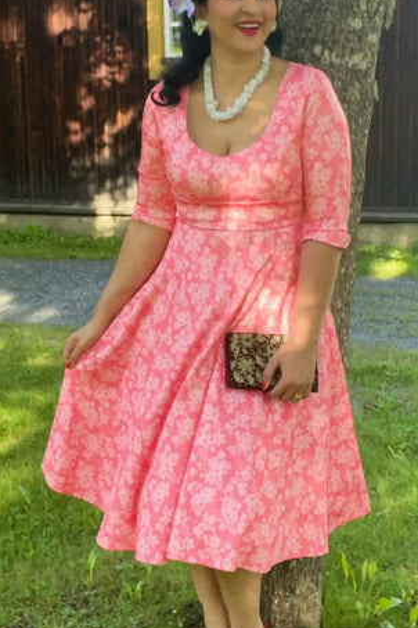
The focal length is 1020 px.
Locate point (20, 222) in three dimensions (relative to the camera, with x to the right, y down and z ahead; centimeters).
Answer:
(-203, -98, 1099)

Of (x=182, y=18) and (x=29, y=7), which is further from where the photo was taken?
(x=29, y=7)

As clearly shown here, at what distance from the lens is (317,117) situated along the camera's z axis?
2431 millimetres

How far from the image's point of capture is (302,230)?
255cm

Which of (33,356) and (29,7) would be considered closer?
(33,356)

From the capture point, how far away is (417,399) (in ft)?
17.0

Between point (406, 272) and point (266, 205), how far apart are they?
6440 millimetres

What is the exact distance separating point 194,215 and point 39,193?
8.65m

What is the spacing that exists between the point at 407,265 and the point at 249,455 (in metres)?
6.76

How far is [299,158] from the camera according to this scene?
2.46m

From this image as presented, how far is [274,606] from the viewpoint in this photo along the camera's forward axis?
302 cm

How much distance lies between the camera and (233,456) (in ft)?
8.10

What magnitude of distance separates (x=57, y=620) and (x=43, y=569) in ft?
1.06

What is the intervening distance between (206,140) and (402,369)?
11.2ft

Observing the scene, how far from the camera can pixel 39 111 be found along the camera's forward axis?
1081 cm

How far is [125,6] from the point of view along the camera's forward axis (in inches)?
401

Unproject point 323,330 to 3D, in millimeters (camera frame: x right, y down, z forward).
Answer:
(298, 43, 2646)

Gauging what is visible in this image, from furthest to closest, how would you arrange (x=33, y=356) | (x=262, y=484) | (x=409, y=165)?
(x=409, y=165) > (x=33, y=356) > (x=262, y=484)

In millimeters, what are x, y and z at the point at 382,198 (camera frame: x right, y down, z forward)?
(1706, -1128, 9970)

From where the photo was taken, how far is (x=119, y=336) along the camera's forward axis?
2771 millimetres

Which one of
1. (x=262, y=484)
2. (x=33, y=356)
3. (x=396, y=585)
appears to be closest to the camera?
(x=262, y=484)

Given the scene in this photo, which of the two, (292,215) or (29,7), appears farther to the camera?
(29,7)

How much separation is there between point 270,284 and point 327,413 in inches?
14.4
